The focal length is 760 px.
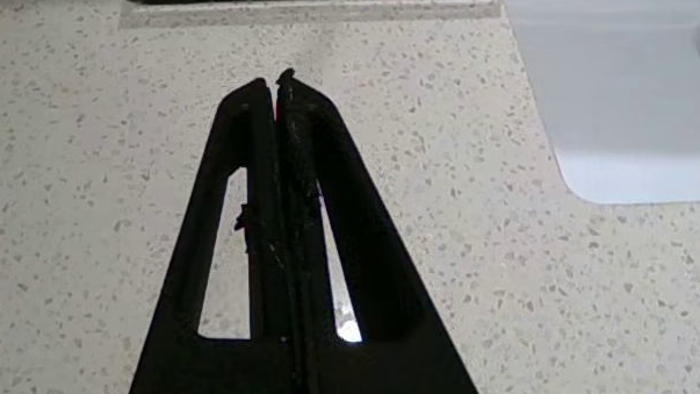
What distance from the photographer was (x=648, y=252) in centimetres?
37.5

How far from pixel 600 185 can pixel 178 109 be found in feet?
1.033

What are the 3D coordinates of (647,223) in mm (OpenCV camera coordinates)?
(136, 11, 384)

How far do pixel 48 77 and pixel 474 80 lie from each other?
0.236 meters

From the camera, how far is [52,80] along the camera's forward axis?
39.9cm

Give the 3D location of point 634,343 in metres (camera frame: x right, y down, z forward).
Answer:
(0.118, 0.061, 0.351)

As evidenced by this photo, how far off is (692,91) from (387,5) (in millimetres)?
300

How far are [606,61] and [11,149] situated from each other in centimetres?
47.2

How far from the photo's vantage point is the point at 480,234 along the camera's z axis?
372mm

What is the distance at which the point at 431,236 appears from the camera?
369mm

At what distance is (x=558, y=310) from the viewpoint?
355 mm

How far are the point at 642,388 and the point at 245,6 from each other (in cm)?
28.2

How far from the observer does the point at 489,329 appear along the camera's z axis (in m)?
0.347

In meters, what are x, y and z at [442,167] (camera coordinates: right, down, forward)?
(0.044, -0.015, 0.391)

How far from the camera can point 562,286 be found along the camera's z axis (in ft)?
1.185

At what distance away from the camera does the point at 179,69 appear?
1.349 ft

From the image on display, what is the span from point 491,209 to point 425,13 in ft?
0.440

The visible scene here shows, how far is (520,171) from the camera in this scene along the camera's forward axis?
15.46 inches
